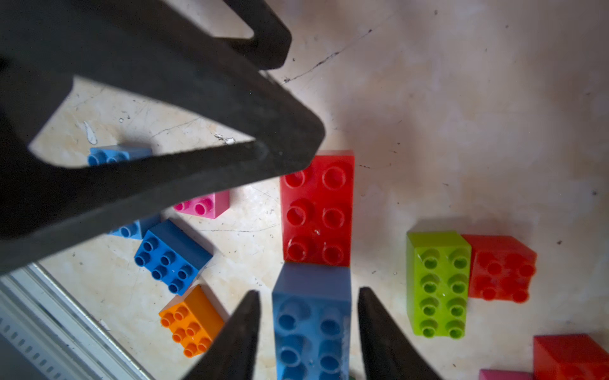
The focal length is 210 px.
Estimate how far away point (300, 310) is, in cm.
8.2
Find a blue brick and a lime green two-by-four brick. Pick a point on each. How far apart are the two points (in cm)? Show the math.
Blue brick: at (311, 292), depth ≈ 8.3 cm
Lime green two-by-four brick: at (438, 252), depth ≈ 13.1 cm
Difference in the image plane ≈ 7.9 cm
Depth difference = 13.1 - 8.3 = 4.8 cm
Total distance = √(difference in the image plane² + depth difference²) = √(7.9² + 4.8²) = 9.2 cm
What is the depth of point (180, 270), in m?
0.163
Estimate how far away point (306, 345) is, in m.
0.085
